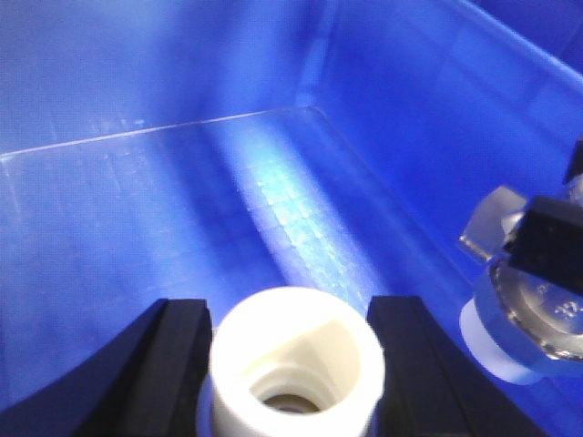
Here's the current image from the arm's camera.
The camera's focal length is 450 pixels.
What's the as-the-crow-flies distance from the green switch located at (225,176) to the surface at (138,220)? I can't spot any green switch.
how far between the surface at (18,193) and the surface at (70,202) 37 mm
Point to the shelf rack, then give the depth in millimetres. I can't find the shelf rack in this picture.
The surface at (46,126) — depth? 341 mm
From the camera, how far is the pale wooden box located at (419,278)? I can't spot any pale wooden box.
